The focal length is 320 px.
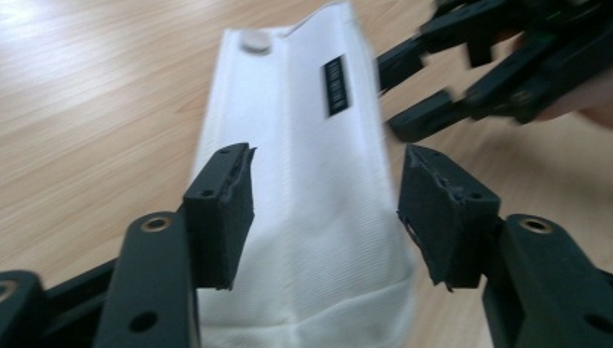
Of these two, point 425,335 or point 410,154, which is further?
point 425,335

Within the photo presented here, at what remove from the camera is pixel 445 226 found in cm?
8.1

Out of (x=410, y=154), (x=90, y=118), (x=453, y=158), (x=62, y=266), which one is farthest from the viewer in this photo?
(x=453, y=158)

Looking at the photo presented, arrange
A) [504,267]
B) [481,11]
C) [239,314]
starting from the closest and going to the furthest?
[504,267]
[239,314]
[481,11]

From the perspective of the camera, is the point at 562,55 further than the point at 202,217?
Yes

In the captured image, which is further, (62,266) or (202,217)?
(62,266)

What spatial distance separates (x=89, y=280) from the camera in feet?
0.228

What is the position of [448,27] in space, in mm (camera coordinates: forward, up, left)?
(198, 91, -89)

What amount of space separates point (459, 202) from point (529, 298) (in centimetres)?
2.5

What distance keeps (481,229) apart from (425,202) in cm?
1.8

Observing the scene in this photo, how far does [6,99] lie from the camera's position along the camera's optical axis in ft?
0.689

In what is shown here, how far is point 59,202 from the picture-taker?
0.175m

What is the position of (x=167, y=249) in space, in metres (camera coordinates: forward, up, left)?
(0.066, -0.016, 0.029)

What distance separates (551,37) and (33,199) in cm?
28.7

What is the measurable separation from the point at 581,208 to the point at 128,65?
0.367 meters

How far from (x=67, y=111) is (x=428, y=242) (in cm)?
23.8

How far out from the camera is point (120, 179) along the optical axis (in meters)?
0.190

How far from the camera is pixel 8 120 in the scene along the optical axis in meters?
0.201

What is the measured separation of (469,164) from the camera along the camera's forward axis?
249 millimetres

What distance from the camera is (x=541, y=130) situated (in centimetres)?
29.4

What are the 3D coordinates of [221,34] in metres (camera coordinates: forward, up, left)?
(0.295, 0.129, 0.078)

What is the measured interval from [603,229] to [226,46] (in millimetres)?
321

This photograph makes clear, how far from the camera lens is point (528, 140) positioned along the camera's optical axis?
11.09 inches
